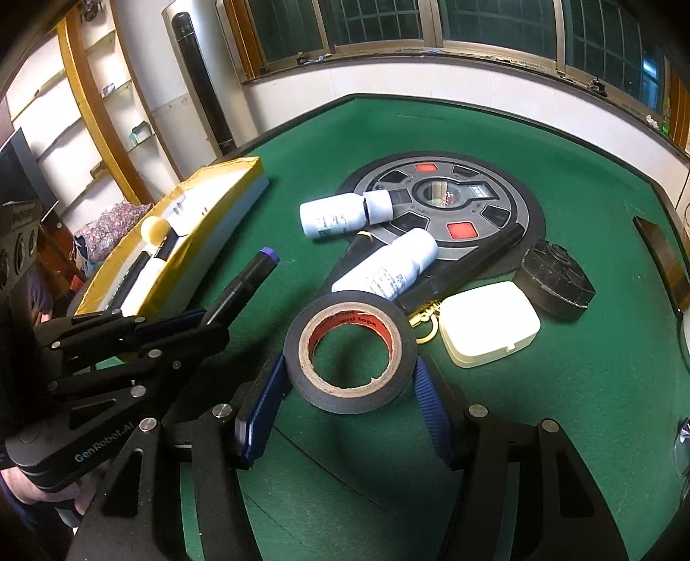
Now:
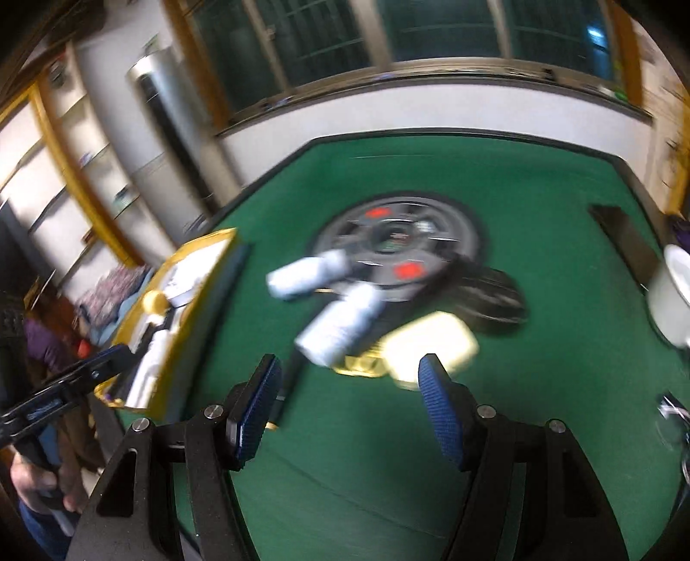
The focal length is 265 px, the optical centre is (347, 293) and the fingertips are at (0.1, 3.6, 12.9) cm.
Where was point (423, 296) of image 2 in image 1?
[479, 260]
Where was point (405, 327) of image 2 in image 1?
[459, 290]
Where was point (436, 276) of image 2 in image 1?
[494, 243]
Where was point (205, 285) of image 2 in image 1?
[214, 214]
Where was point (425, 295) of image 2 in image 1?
[482, 260]
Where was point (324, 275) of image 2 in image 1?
[366, 216]
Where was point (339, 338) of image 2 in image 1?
[384, 287]
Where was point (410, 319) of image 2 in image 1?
[464, 283]
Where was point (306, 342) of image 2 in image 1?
[343, 285]
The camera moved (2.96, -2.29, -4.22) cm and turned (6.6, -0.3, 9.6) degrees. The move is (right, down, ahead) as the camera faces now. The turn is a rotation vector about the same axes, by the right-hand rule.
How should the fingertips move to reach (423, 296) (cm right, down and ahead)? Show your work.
In image 1: (479, 260)
Lens distortion: too large to triangulate
Depth by eye ≈ 21.7 cm
Right of the camera ≈ 6.4 cm
Down from the camera ≈ 0.3 cm
Offset = (right, down, depth) - fingertips = (6.4, 0.3, 21.7) - (0.1, 3.6, 12.9) = (6.3, -3.3, 8.8) cm
Would closing now pinch that exact spot? no
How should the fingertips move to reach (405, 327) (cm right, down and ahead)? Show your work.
In image 1: (459, 290)
Lens distortion: too large to triangulate
Depth by eye ≈ 20.8 cm
Right of the camera ≈ 4.7 cm
Down from the camera ≈ 2.8 cm
Offset = (right, down, depth) - fingertips = (4.7, 2.8, 20.8) - (0.1, 3.6, 12.9) = (4.6, -0.8, 7.9) cm
Would closing now pinch that exact spot? no
